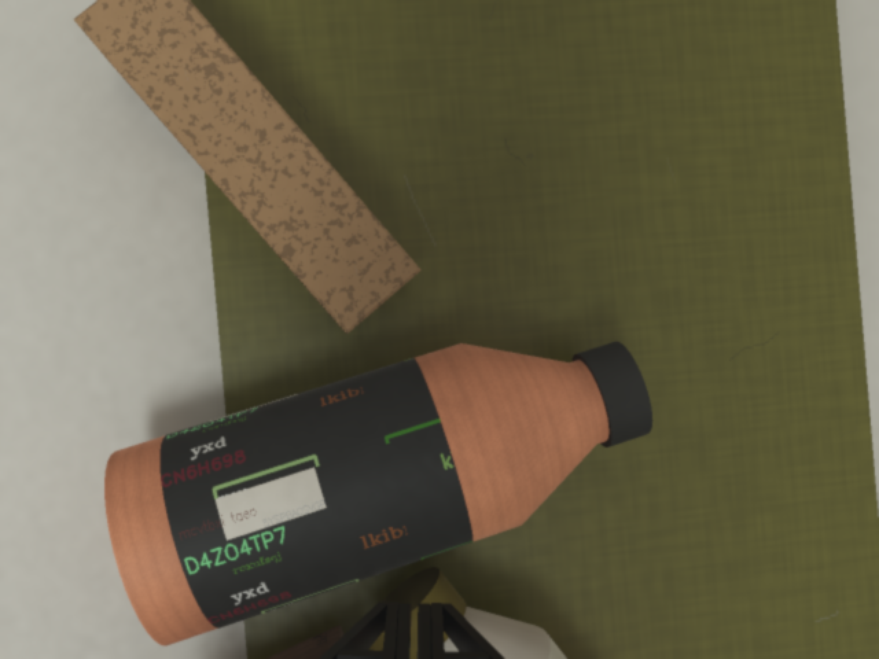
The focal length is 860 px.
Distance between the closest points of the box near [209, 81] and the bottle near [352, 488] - 1.3 centimeters
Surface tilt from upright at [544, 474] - 49 deg
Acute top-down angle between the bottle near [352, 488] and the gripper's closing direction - 18 deg
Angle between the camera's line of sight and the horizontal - 83 deg
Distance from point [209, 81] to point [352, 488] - 11.8 centimeters
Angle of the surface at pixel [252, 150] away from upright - 90 deg
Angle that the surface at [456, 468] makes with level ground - 4 deg
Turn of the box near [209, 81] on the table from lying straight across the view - 49 deg
